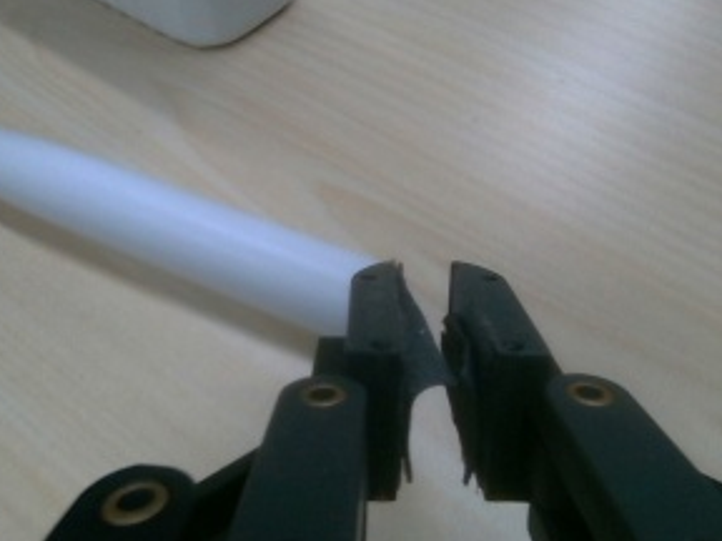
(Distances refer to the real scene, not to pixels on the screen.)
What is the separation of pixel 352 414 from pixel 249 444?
9.4cm

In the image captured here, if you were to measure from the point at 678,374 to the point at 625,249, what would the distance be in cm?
4.8

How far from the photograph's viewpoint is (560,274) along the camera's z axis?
0.185 metres

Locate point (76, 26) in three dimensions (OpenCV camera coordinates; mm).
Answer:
(-126, -108, 242)

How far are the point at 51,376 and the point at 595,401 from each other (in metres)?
0.150

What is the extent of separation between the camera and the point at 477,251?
189mm

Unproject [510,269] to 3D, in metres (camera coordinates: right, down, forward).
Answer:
(0.051, 0.000, 0.186)

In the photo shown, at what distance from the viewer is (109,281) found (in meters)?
0.176

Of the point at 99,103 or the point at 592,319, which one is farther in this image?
the point at 99,103

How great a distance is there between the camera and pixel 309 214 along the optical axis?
195mm

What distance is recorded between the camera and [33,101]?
21.7 centimetres

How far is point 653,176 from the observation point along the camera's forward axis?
21.2 cm

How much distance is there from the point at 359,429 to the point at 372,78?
198mm

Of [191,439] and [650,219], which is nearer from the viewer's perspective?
[191,439]

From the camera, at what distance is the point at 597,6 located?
0.893 feet

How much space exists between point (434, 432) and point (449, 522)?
0.024 meters

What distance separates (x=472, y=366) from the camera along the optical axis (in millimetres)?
84

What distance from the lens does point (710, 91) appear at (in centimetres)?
24.1

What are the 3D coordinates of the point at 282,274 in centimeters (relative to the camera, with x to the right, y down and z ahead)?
(-2.1, 0.1, 14.5)

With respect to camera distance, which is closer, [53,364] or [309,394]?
[309,394]

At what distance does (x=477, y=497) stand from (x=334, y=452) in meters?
0.101

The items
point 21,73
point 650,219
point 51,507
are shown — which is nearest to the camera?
point 51,507

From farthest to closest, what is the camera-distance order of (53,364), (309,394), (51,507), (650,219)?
1. (650,219)
2. (53,364)
3. (51,507)
4. (309,394)
